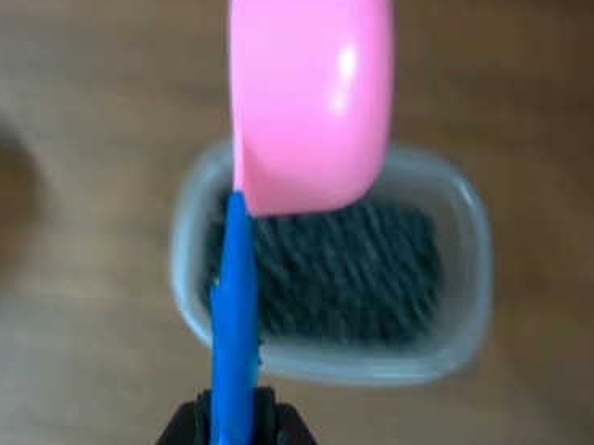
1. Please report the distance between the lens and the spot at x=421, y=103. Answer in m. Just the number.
0.379
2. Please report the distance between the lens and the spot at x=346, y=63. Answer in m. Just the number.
0.105
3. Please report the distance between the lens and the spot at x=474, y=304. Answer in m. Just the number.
0.275
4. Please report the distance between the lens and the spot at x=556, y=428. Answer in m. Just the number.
0.336
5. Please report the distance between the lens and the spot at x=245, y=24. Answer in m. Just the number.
0.105
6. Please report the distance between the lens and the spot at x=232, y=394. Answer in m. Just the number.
0.077
